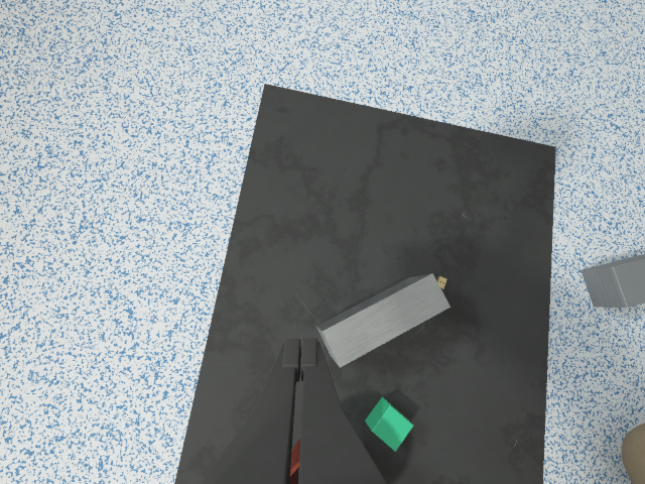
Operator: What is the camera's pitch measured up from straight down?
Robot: 12°
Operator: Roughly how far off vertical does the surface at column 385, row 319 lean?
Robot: 90°
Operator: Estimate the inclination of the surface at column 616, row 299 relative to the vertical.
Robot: 0°
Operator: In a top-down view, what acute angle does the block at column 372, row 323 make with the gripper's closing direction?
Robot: 25°
